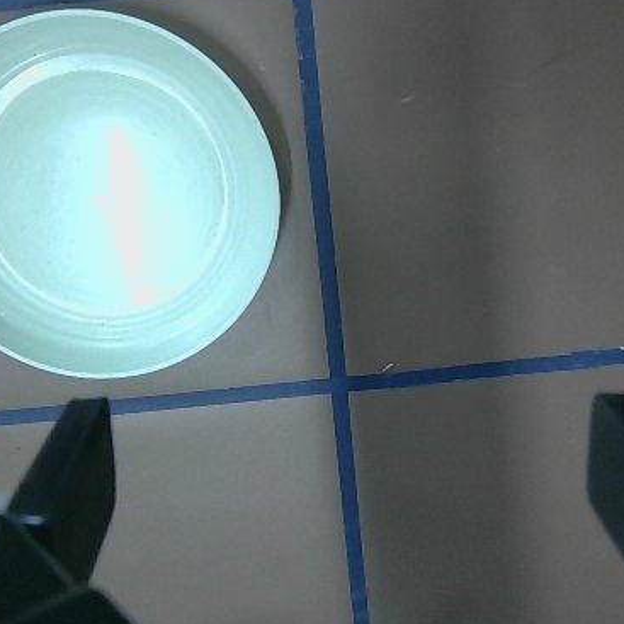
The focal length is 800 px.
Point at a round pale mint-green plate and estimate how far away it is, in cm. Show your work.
Position in the image: (92, 184)
Opposite edges: (91, 11), (91, 376)
Span in the image = 376 − 11 = 365 px
Physical span ≈ 19.7 cm
Distance = focal length × physical span / span in the image = 800 × 19.7 / 365 = 43.2 cm
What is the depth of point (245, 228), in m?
0.432
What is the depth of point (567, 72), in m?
0.425
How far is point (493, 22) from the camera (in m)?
0.419
